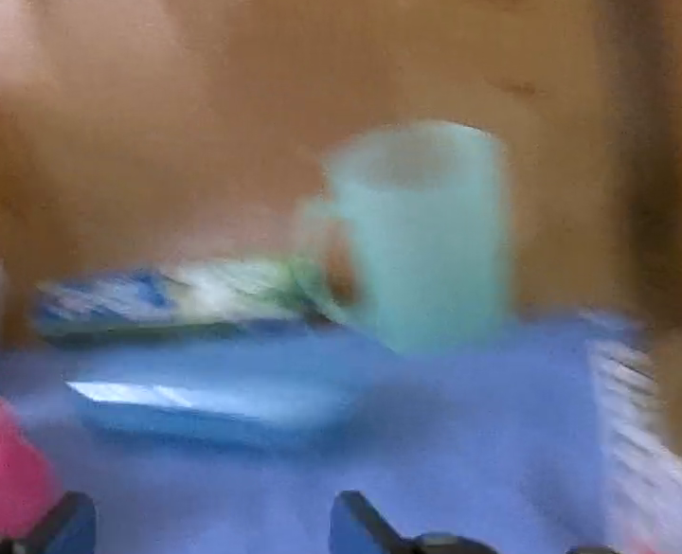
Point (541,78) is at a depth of 385mm.
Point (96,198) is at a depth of 498mm.
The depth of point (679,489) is 166mm.
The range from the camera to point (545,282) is 413mm.
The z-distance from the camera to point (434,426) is 304mm.
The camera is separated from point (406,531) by 246mm.
